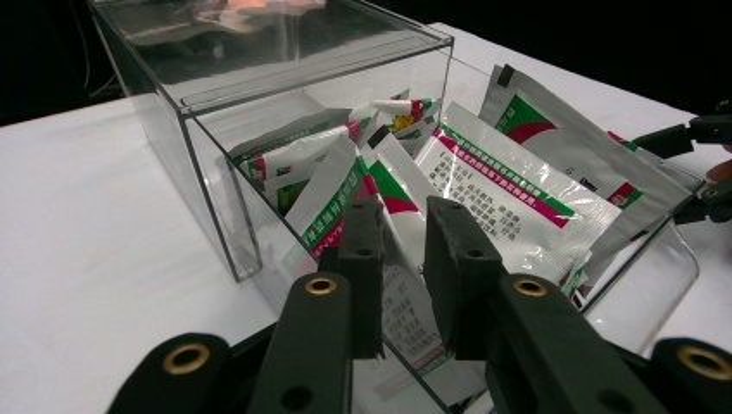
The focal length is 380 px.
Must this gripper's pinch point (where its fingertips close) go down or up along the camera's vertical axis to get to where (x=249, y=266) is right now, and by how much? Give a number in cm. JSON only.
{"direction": "down", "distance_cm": 2.6}

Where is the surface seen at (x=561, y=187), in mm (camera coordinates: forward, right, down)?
(129, 68, -7)

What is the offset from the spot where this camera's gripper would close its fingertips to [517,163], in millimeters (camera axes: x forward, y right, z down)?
(22, 45, -24)

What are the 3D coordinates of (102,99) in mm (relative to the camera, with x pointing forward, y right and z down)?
(1548, -1097, -452)

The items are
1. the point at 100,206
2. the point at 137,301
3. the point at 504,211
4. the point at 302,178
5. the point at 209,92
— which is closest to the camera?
the point at 504,211

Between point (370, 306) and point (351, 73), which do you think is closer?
point (370, 306)

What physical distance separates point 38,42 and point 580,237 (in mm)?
1540

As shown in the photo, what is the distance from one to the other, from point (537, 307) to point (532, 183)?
0.080 metres

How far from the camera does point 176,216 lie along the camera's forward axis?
256 millimetres

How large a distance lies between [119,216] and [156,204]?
0.023 metres

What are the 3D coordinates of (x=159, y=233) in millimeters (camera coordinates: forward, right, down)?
(243, -135, 17)

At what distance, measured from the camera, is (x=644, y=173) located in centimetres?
13.7

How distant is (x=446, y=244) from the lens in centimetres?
8.1

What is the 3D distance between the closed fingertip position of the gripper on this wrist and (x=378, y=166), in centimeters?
3.0

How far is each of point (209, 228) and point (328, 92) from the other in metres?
0.106

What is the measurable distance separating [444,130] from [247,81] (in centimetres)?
9.0

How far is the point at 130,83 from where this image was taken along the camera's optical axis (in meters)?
0.246

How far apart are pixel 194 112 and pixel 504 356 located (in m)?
0.136

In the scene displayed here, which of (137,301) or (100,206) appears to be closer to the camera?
(137,301)

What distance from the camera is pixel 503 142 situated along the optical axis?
0.138 metres

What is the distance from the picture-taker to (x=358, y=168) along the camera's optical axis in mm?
131

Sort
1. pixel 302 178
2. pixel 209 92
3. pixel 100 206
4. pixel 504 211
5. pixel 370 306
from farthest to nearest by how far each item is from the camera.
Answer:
pixel 100 206 > pixel 302 178 > pixel 209 92 > pixel 504 211 > pixel 370 306

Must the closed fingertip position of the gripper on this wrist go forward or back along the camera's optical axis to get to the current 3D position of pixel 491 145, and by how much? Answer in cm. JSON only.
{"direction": "forward", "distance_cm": 2.6}

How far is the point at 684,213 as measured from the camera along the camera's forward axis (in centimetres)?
24.1

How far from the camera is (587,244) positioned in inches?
4.84

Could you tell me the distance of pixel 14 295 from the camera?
0.677ft

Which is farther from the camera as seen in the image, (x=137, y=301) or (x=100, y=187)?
(x=100, y=187)
